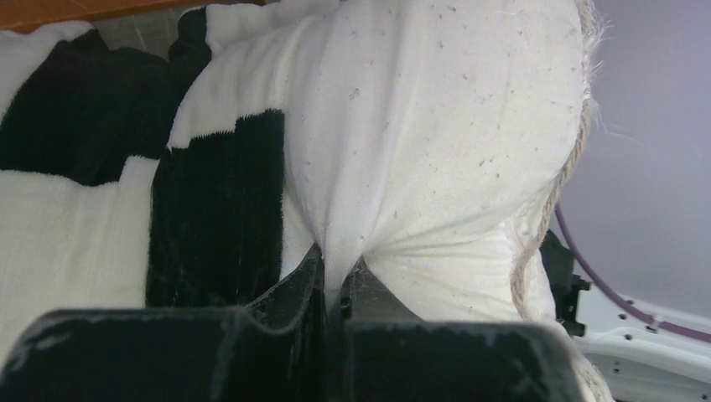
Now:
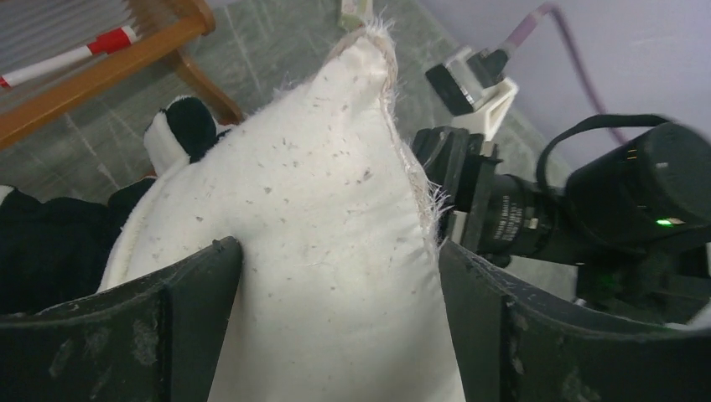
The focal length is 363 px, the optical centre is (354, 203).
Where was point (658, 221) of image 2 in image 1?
moved
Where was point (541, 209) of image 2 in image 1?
moved
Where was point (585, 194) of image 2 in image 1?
moved
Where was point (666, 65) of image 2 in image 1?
[631, 158]
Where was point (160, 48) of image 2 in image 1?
out of view
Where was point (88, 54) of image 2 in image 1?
out of view
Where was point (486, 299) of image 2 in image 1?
on the gripper
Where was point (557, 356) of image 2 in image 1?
on the gripper
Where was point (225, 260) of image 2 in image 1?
on the gripper
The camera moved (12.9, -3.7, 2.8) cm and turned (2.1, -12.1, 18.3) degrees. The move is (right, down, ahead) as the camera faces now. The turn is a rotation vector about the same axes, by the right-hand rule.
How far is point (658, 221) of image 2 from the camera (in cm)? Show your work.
Same point in image 1: it moved, so can't triangulate
Depth ≈ 19.2 cm
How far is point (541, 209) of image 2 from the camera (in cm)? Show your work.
Same point in image 1: it moved, so can't triangulate
Depth ≈ 24.2 cm
